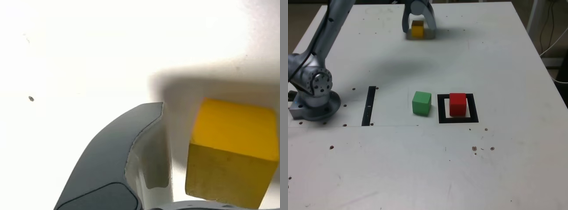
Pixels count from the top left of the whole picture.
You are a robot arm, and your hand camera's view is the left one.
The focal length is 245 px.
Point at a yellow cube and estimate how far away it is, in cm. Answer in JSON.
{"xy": [231, 151], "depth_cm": 10.9}
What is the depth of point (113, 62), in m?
0.15
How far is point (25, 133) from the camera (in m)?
0.22
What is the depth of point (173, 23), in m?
0.12
